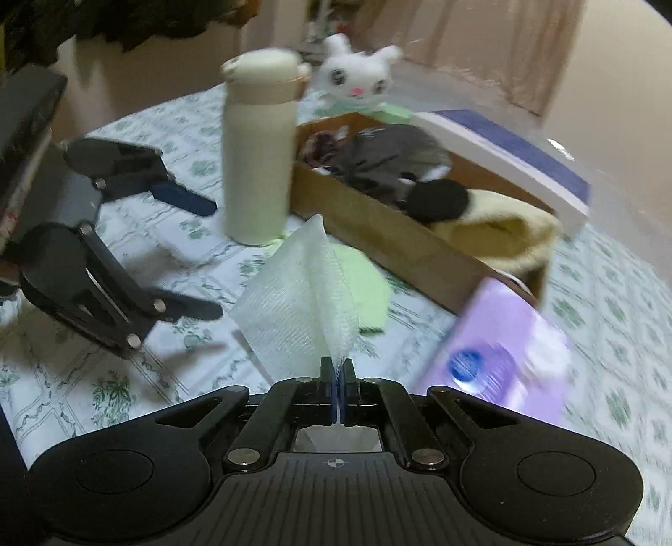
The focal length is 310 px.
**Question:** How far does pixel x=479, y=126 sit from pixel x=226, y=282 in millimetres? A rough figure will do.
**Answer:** 580 mm

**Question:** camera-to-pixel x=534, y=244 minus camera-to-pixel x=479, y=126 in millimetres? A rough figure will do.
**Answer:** I'd say -289 mm.

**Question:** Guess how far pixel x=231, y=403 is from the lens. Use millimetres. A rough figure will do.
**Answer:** Somewhere near 78 mm.

